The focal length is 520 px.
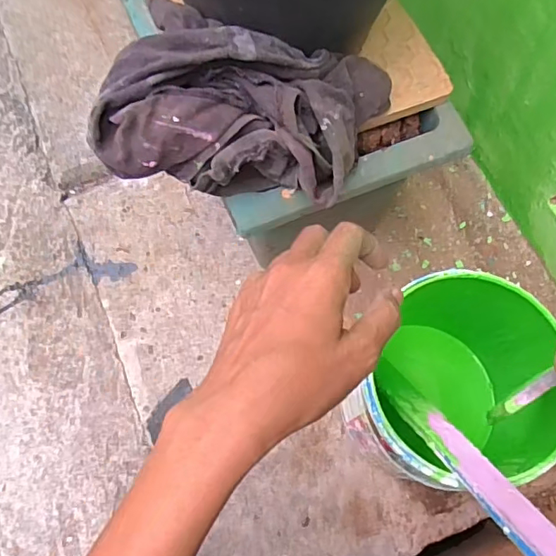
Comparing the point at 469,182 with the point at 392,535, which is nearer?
the point at 392,535

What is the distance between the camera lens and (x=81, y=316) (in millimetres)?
671

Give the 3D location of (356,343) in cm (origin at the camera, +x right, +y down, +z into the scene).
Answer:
(3.7, 3.1, 24.6)

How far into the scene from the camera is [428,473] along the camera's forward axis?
41.0cm

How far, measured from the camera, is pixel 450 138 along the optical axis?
47.2cm

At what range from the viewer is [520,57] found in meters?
0.576

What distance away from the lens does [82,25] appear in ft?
2.752

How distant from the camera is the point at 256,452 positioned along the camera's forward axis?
0.215 metres

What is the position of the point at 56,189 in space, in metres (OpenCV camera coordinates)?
(-0.309, -0.123, 0.738)

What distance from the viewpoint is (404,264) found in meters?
0.679

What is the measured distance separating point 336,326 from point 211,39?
0.233 metres

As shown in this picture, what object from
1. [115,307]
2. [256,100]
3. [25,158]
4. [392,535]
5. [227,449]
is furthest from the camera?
[25,158]

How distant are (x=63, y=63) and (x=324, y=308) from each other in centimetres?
74.0

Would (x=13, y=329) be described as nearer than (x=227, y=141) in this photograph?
No

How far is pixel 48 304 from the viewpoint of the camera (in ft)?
2.251

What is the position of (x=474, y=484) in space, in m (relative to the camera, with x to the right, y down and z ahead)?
(0.147, 0.154, 0.383)

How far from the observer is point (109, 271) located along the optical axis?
683mm

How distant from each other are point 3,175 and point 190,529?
0.714m

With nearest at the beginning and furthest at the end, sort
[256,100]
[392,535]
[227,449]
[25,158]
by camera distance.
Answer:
[227,449] → [256,100] → [392,535] → [25,158]

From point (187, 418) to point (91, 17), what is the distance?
2.692ft

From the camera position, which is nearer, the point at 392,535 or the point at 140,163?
the point at 140,163

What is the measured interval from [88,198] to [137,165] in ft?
1.201

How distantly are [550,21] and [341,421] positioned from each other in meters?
0.473
